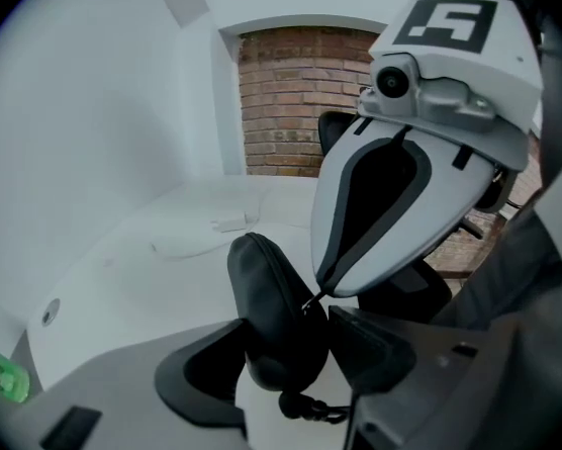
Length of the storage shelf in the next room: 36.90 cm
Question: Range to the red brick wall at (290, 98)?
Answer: 58.8 centimetres

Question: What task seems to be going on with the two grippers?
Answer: One gripper holds a black case while the other seems to pull at its zipper or cord.

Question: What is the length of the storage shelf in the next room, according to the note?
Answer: The storage shelf in the next room is 36.90 cm long.

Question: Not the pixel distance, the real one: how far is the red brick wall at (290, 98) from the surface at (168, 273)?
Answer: 79.1 centimetres

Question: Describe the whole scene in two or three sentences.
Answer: Two grippers with pale fingers and black inserts meet over a white table, where a soft black case is being held. A thin white cable lies on the table, and a bit of something green shows at the left edge. White walls and an area of exposed brick are in the background.

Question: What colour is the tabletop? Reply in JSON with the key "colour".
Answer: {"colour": "white"}

